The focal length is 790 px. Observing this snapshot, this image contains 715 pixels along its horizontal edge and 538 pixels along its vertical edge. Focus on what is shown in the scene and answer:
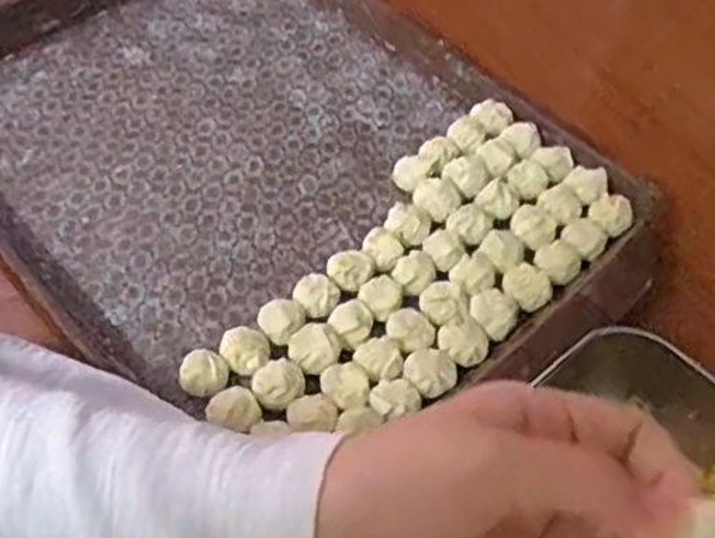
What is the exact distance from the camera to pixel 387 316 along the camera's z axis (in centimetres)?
39.8

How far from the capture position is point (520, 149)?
471 mm

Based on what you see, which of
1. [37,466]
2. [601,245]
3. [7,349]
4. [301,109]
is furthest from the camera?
[301,109]

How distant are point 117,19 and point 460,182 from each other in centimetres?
25.5

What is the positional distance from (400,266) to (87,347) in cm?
16.4

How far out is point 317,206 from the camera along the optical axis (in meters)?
0.448

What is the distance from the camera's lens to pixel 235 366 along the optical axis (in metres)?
0.377

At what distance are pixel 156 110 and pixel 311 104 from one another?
0.097m

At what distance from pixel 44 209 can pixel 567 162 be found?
303 millimetres

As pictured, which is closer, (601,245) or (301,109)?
(601,245)

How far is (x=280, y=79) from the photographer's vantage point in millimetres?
505

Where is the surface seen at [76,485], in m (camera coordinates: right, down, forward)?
(-0.100, 0.077, 0.275)

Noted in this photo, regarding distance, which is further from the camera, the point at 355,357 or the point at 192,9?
the point at 192,9

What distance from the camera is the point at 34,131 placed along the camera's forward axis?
465mm

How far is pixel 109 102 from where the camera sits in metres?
0.485

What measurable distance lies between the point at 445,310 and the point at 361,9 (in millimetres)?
260

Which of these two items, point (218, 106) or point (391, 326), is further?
point (218, 106)

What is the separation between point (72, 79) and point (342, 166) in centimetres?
19.2

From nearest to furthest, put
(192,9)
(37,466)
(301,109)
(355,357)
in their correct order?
(37,466) → (355,357) → (301,109) → (192,9)

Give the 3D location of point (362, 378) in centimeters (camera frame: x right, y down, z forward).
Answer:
(0.2, 5.2, 37.6)

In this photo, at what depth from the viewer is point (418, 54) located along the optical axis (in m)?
0.526

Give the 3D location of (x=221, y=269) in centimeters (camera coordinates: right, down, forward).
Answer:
(-7.3, 0.0, 41.9)

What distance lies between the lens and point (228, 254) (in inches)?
16.71
